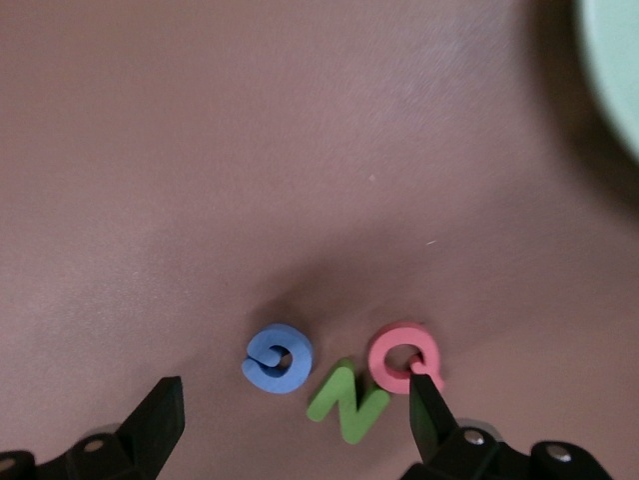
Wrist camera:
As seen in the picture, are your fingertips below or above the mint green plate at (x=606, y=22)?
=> The fingertips appear below the mint green plate at (x=606, y=22) in the picture.
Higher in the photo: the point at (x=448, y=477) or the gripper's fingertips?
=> The gripper's fingertips are higher in the photo.
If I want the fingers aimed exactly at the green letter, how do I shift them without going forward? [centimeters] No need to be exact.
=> Right by 2 centimeters and down by 1 centimeter.
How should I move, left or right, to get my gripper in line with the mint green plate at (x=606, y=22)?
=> Right.
